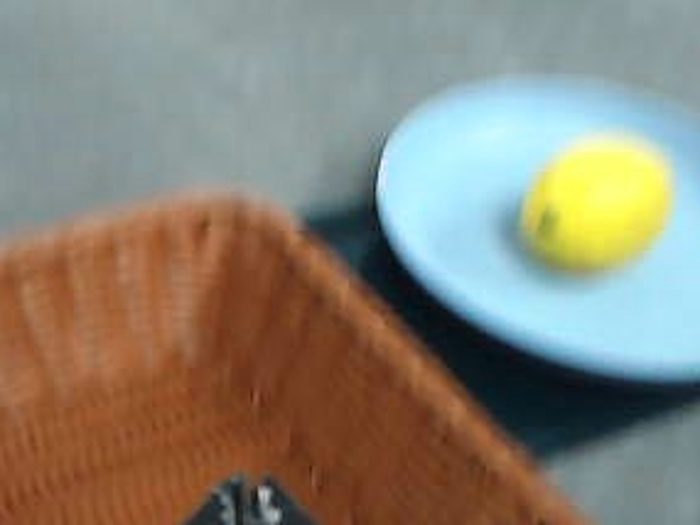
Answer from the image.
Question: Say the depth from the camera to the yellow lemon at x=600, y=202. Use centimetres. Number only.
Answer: 48.0

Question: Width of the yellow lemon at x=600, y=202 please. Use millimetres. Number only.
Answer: 57

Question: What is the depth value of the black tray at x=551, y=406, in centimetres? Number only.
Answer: 44.9

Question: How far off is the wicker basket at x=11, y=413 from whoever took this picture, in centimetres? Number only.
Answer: 41.7

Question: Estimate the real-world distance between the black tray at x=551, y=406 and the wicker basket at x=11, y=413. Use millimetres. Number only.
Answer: 213

